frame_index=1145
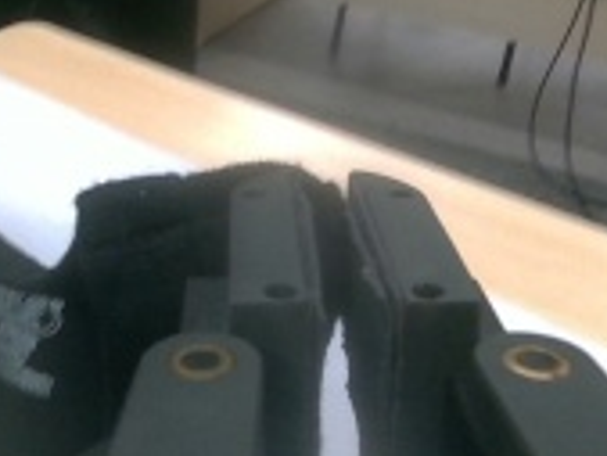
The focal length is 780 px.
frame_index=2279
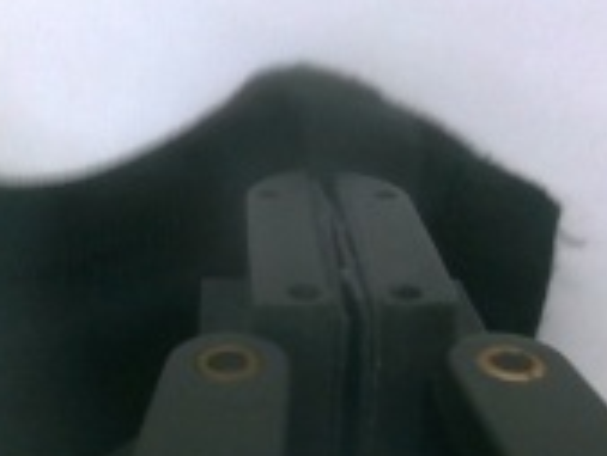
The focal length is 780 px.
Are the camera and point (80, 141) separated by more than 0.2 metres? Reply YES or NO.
NO.
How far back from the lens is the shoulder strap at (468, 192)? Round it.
0.1 metres.
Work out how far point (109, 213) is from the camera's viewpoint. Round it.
0.1 metres.
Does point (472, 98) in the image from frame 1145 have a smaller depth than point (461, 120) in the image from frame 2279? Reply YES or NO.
NO.
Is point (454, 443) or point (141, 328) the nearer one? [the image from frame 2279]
Point (454, 443).
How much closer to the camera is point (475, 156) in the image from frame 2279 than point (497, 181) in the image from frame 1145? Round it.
1.4 metres.
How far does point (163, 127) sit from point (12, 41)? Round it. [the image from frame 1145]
0.2 metres.
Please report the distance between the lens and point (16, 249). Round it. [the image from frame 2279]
0.1 metres.
